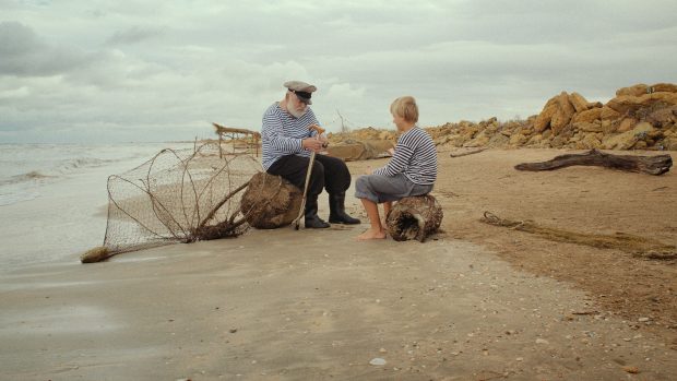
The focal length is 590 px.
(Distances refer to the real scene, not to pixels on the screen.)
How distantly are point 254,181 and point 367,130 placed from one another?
26.0 m

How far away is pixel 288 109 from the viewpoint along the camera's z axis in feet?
22.1

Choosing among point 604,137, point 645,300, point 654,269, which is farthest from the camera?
point 604,137

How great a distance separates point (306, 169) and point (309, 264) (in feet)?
6.66

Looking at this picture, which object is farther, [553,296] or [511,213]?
[511,213]

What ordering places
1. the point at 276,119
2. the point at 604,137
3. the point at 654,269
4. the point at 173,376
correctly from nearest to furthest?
the point at 173,376
the point at 654,269
the point at 276,119
the point at 604,137

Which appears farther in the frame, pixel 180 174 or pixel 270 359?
pixel 180 174

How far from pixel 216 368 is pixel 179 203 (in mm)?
4812

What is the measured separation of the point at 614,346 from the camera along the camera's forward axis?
2830 mm

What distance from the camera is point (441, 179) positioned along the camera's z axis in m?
12.1

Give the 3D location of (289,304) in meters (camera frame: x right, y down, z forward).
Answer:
(-0.30, 0.71, 3.68)

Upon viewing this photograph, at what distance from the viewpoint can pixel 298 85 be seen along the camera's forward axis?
654cm

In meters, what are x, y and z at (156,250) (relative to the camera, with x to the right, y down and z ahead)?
(-1.84, 0.61, 5.97)

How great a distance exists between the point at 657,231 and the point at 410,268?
114 inches

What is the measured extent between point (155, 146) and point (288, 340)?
215 feet

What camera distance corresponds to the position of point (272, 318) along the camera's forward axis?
11.2 feet

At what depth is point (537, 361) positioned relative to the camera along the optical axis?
2.69 m

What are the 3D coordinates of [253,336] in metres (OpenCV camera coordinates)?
(-0.45, 0.78, 3.14)

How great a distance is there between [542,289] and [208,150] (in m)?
5.21

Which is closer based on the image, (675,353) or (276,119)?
(675,353)

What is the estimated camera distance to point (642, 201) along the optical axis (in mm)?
7719

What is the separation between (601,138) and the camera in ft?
50.2

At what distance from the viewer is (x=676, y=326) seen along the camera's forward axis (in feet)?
10.1
